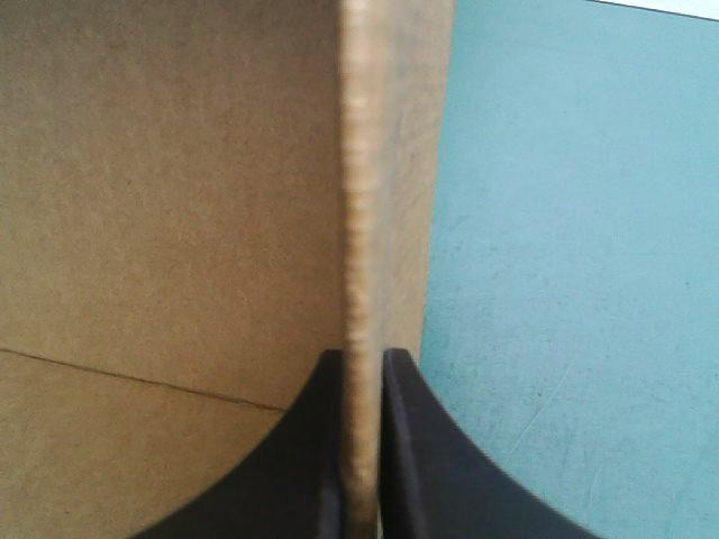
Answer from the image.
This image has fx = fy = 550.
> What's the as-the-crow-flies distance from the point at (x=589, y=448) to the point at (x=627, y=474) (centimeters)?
2.3
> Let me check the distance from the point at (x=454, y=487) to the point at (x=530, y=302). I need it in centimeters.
30.2
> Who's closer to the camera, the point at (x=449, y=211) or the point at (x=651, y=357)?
point at (x=651, y=357)
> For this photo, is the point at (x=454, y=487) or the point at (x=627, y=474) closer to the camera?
point at (x=454, y=487)
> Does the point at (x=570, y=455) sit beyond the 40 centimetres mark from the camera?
nope
